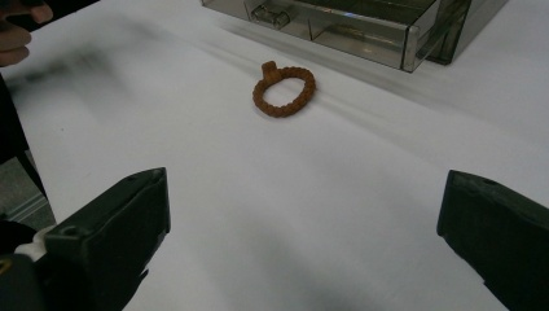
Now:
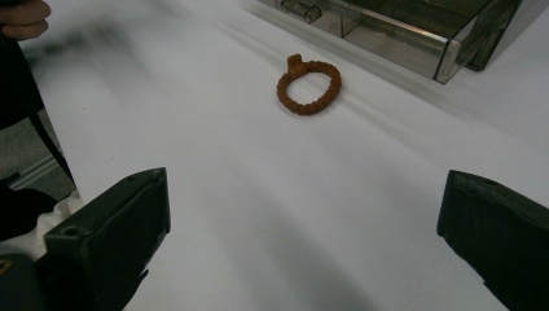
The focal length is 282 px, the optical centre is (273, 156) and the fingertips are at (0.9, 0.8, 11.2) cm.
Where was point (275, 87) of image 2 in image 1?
[251, 93]
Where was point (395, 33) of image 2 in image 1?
[364, 36]
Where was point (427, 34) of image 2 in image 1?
[388, 23]
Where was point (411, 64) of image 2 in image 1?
[378, 58]
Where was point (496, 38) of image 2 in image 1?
[458, 31]
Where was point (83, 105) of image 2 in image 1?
[62, 126]
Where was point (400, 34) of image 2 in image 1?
[369, 37]
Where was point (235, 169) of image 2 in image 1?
[213, 174]
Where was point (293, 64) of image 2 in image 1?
[268, 71]
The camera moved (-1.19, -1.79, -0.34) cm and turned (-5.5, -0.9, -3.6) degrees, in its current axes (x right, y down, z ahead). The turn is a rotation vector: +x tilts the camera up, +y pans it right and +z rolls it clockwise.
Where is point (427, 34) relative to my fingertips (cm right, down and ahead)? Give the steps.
In image 1: (388, 23)
Lens distortion: small
With the camera's turn undone = (388, 23) rotated by (5.5, 0.9, 3.6) degrees = (409, -5)
Parallax in y = -5 − 34 = -39 px
Pixels from centre = -5 − 156 = -161 px
Depth = (focal length × move down − pixels from centre × move ahead) / parallax = (282 × (-1.79) − (-161) × (-0.34)) / (-39) = (-504.78 − 54.74) / (-39) = -559.52 / (-39) = 14.3 cm
Right of the camera ≈ 7.9 cm
Down from the camera ≈ -6.3 cm
From the fingertips = (right, down, depth) − fingertips = (7.9, -6.3, 14.3) − (0.9, 0.8, 11.2) = (7.0, -7.1, 3.1) cm
Would the fingertips close on that exact spot? no
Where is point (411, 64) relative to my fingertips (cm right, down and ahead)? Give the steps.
In image 1: (378, 58)
Lens distortion: small
With the camera's turn undone = (378, 58) rotated by (5.5, 0.9, 3.6) degrees = (394, 33)
Parallax in y = 33 − 64 = -31 px
Pixels from centre = 33 − 156 = -123 px
Depth = (focal length × move down − pixels from centre × move ahead) / parallax = (282 × (-1.79) − (-123) × (-0.34)) / (-31) = (-504.78 − 41.82) / (-31) = -546.6 / (-31) = 17.6 cm
Right of the camera = (x − centre x) × depth / focal length = (411 − 273) × 17.6 / 282 = 8.6 cm
Down from the camera = (y − centre y) × depth / focal length = (64 − 156) × 17.6 / 282 = -5.7 cm
From the fingertips = (right, down, depth) − fingertips = (8.6, -5.7, 17.6) − (0.9, 0.8, 11.2) = (7.7, -6.5, 6.4) cm
Would the fingertips close on that exact spot? no
